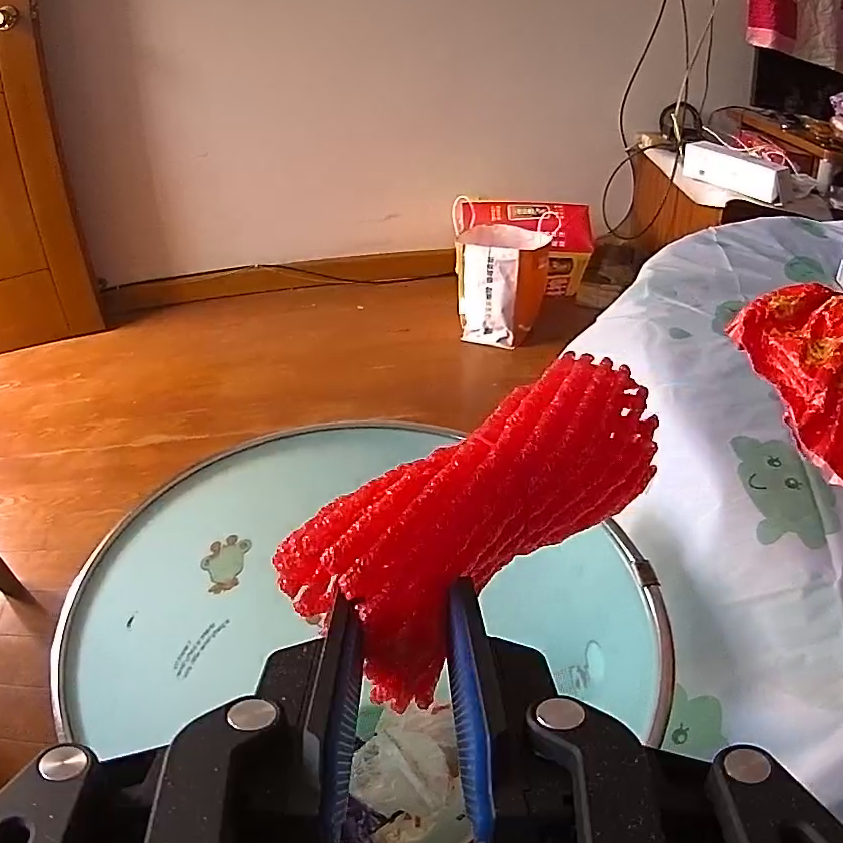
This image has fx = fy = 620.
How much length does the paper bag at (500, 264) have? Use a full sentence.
The object referred to as the paper bag at (500, 264) is roughly 0.30 meters long.

